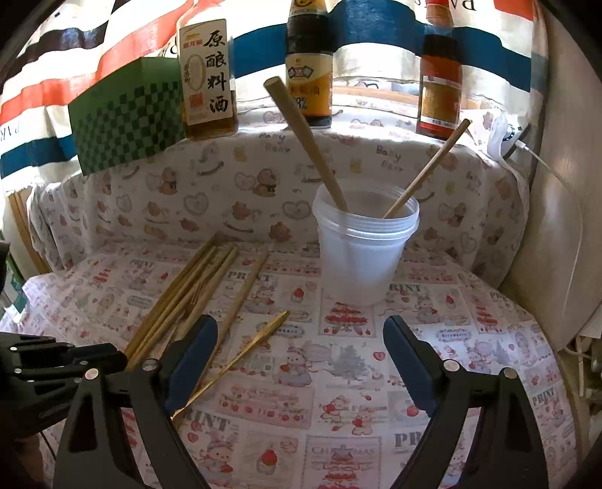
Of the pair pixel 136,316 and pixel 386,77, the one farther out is pixel 136,316.
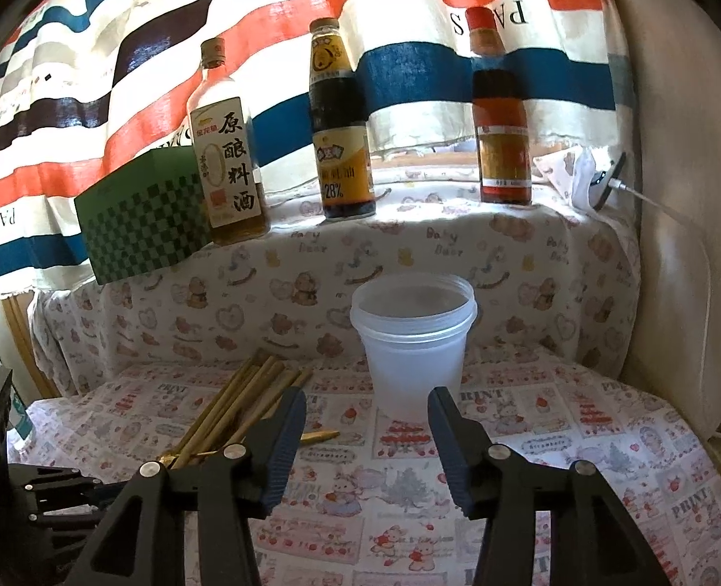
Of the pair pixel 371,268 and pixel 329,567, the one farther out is pixel 371,268.
